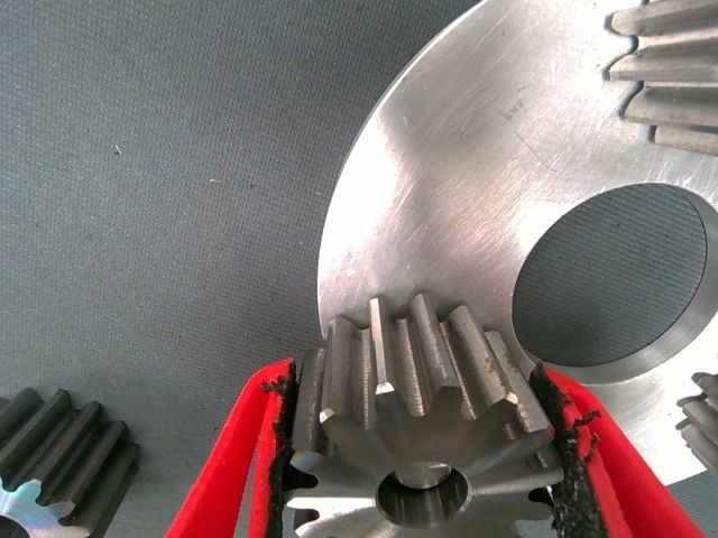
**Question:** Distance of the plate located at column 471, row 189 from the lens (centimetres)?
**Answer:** 8.7

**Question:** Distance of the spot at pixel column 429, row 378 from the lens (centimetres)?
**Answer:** 7.4

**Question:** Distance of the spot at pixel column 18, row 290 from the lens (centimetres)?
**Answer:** 10.2

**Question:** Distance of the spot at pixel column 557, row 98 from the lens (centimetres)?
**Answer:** 8.0

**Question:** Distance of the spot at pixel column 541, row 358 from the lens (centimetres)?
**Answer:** 11.2

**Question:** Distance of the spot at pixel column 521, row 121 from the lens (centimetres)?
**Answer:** 8.2

